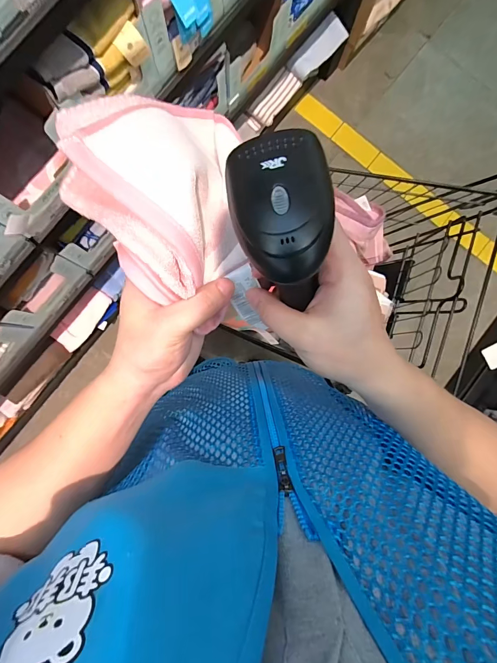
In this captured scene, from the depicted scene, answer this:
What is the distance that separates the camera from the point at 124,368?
0.27m

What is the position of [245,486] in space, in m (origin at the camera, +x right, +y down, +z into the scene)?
(-0.002, 0.109, 0.241)

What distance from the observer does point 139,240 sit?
0.790 ft

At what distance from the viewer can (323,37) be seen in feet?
3.53

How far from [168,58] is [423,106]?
113.3 cm

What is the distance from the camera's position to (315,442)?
0.28 meters

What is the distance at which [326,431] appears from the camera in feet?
0.96

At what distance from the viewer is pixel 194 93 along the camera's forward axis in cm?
79.1

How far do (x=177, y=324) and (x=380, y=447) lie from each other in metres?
0.18

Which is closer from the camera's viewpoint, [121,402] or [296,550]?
[296,550]

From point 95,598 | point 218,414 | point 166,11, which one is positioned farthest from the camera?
point 166,11

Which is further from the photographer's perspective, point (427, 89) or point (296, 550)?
point (427, 89)

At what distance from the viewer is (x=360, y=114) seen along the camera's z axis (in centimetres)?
133.0

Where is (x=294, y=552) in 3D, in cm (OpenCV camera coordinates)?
(2.8, 13.1, 20.3)

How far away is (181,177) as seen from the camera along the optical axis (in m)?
0.25

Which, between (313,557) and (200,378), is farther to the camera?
(200,378)

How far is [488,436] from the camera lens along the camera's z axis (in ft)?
0.92

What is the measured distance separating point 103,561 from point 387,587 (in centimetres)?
15.6

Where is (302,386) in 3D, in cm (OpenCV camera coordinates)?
(6.0, 6.0, 37.4)

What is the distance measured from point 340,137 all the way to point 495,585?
146.6 cm

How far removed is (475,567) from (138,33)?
74.6 centimetres

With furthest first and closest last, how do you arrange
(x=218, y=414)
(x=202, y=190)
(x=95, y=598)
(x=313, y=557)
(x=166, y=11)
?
1. (x=166, y=11)
2. (x=218, y=414)
3. (x=202, y=190)
4. (x=313, y=557)
5. (x=95, y=598)

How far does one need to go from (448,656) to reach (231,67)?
102.5 centimetres
